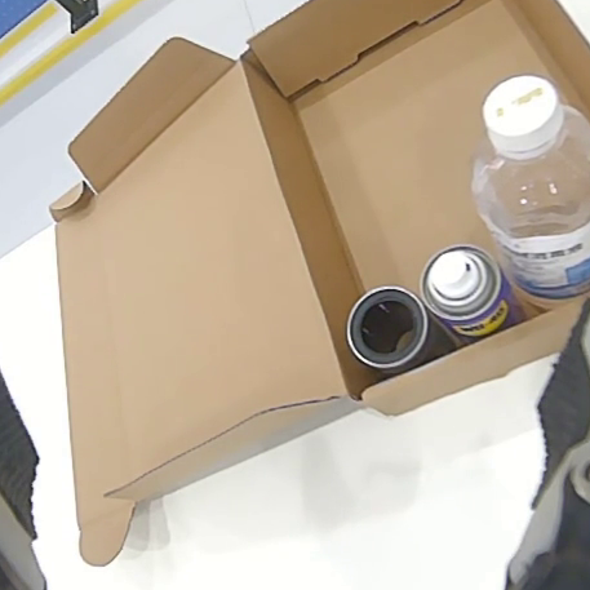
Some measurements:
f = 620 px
Planning a pinch grasp on the spray can at pixel (465, 288): how wide is it?
Roughly 0.042m
How far into the scene is the spray can at pixel (465, 288), counting from the camera?
Roughly 0.323m
What's the depth to the small box at pixel (287, 180)?
Roughly 0.467m
